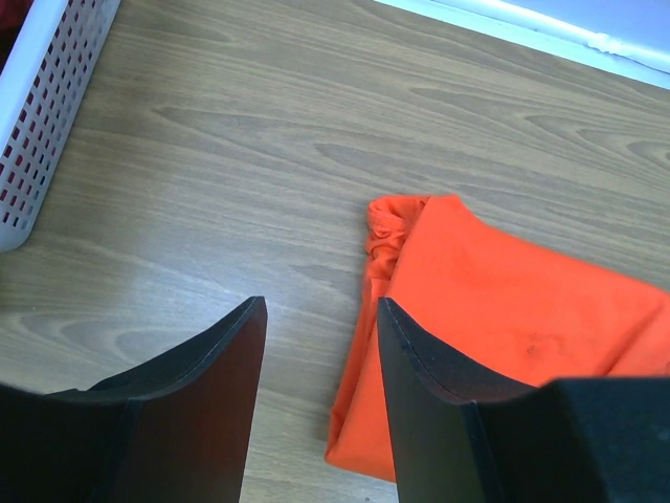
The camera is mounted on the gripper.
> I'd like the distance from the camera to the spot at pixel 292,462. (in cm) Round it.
27 cm
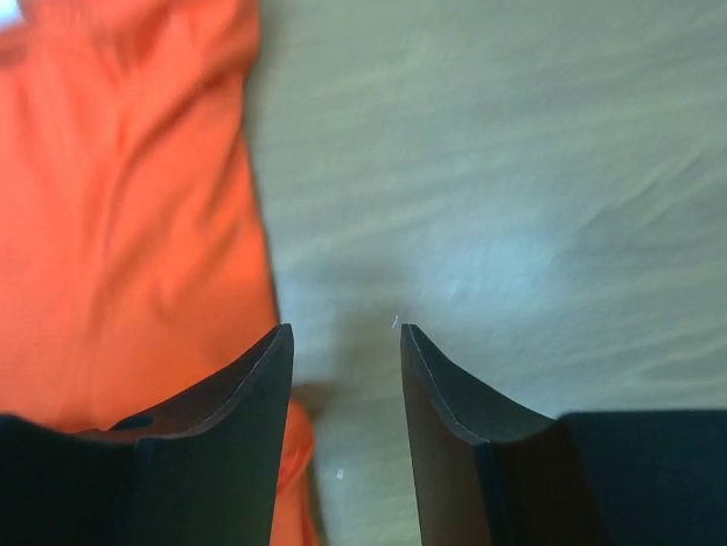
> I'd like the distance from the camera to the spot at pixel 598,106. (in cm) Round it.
21 cm
